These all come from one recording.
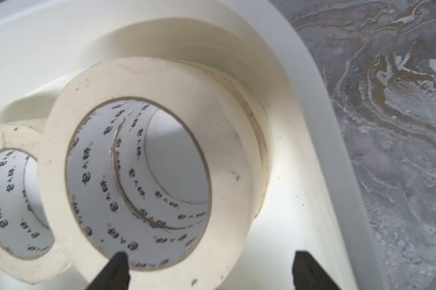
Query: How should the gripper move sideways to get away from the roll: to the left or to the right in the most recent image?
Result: Right.
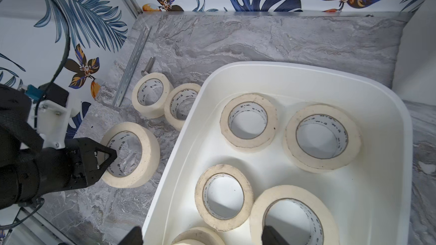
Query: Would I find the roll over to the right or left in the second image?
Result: Right.
